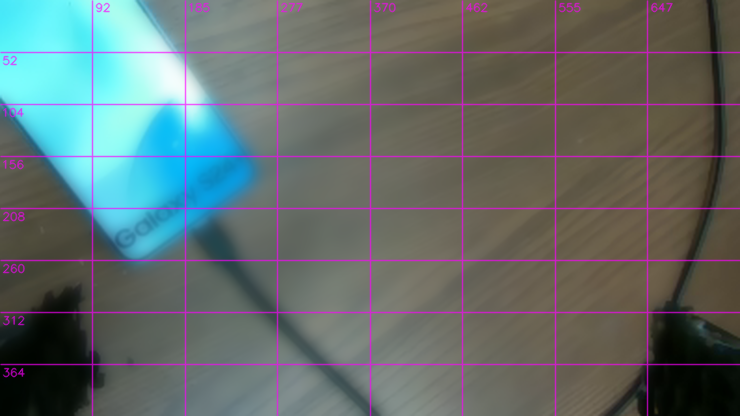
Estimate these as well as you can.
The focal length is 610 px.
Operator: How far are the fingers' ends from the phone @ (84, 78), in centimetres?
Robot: 22.6
